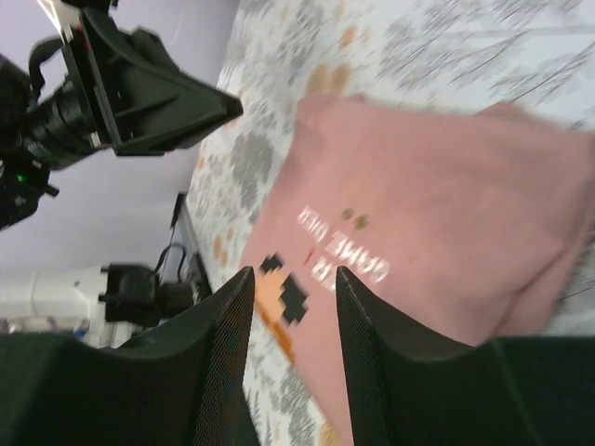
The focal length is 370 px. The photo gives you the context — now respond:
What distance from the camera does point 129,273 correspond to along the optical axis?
1.746 ft

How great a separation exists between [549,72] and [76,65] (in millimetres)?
294

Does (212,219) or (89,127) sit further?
(212,219)

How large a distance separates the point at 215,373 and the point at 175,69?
0.27m

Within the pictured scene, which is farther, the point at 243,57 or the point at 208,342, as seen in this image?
the point at 243,57

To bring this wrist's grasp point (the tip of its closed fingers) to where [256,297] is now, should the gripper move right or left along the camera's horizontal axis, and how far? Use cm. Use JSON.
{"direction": "left", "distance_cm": 3.4}

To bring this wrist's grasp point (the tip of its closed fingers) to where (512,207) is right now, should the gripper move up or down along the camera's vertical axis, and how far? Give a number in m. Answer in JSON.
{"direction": "up", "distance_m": 0.028}

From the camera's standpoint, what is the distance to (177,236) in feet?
2.71

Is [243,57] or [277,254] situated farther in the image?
[243,57]

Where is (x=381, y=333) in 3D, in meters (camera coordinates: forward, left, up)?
(0.081, -0.019, -0.024)

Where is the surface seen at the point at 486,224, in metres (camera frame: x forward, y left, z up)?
(0.171, -0.089, 0.001)

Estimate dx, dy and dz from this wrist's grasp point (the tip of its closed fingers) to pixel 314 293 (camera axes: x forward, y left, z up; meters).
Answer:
(0.101, -0.013, -0.026)

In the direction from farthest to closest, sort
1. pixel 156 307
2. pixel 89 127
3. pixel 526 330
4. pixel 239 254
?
pixel 156 307 > pixel 239 254 > pixel 89 127 > pixel 526 330

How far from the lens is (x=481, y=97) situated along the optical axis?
20.5 centimetres

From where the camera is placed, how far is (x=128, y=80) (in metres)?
0.26

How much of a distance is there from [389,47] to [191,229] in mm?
555

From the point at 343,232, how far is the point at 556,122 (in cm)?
13.3

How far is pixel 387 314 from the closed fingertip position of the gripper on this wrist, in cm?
6.1

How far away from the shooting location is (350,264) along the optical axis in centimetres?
23.8

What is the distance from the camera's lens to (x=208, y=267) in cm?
59.4

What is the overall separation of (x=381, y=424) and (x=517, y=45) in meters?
0.21

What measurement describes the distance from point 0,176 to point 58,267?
0.58 meters

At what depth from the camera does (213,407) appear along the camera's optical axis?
7.8 centimetres

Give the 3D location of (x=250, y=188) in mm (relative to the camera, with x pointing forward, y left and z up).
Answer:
(481, 62, 51)

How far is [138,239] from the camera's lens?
2.752 ft

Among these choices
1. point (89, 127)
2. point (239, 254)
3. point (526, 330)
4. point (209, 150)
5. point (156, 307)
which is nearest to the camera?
point (526, 330)

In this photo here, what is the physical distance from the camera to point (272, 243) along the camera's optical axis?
0.31 m
